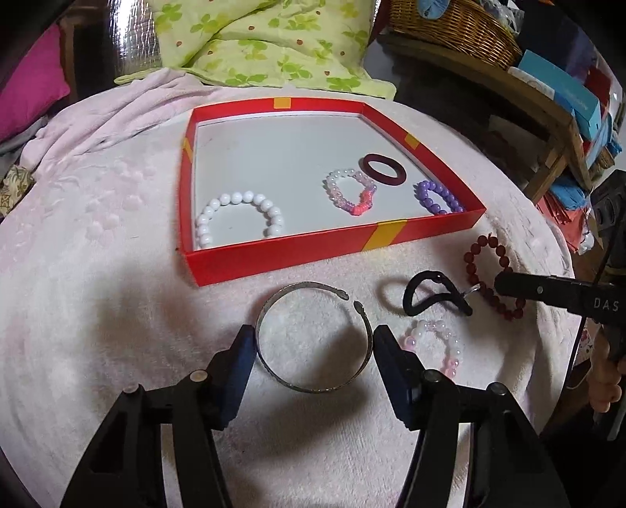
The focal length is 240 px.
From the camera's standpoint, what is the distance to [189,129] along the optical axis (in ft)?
0.68

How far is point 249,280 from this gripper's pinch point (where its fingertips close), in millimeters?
49

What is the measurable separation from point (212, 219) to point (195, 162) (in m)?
0.09

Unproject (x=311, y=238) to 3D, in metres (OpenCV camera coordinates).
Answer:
(-0.001, -0.017, 0.135)

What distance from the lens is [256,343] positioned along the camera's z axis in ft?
0.39

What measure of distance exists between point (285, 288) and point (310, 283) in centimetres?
1.6

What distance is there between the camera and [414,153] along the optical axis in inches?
10.40

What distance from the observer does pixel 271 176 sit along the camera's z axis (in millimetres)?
201

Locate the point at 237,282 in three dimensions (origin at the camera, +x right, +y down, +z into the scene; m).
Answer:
(-0.046, 0.008, 0.142)

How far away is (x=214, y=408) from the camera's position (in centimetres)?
6.4

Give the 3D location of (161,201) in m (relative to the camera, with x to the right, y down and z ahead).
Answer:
(-0.131, -0.058, 0.173)

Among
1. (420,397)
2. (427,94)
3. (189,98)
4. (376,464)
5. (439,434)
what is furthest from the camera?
(427,94)

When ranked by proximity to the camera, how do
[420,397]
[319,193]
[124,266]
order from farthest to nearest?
[319,193], [124,266], [420,397]

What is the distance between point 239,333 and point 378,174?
194 millimetres

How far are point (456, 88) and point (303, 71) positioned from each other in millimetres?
688

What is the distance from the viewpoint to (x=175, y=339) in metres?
0.11

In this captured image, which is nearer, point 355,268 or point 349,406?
point 349,406

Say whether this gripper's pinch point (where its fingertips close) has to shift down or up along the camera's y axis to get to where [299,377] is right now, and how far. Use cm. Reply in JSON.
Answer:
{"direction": "down", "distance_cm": 2.2}

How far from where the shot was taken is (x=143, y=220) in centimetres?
15.8

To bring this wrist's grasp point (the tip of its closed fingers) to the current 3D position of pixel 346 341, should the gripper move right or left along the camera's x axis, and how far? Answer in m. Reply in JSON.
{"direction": "right", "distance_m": 0.019}

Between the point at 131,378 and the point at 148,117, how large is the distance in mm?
434

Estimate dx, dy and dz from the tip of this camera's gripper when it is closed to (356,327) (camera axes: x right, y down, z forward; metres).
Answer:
(0.026, 0.000, 0.006)

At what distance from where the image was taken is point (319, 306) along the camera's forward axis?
0.14m

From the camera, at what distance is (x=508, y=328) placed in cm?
15.0

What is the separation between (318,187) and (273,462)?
0.20 m

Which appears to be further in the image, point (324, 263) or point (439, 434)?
point (324, 263)

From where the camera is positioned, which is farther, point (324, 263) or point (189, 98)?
point (189, 98)
